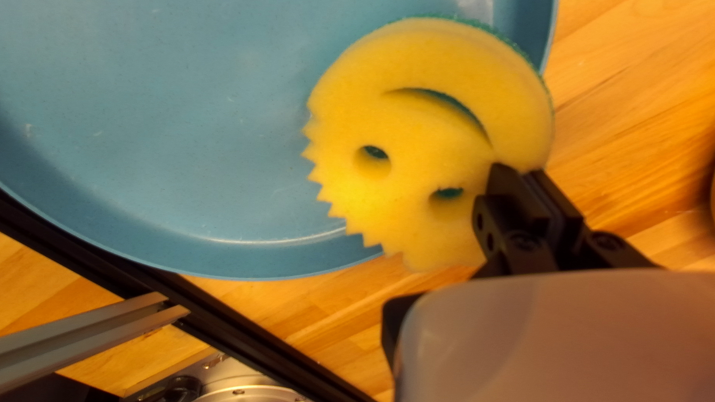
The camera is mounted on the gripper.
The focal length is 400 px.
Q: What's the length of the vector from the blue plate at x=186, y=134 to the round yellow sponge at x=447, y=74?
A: 13.1 centimetres
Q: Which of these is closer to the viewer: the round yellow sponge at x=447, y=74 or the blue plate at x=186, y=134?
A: the round yellow sponge
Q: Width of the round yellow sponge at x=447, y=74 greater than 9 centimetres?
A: no
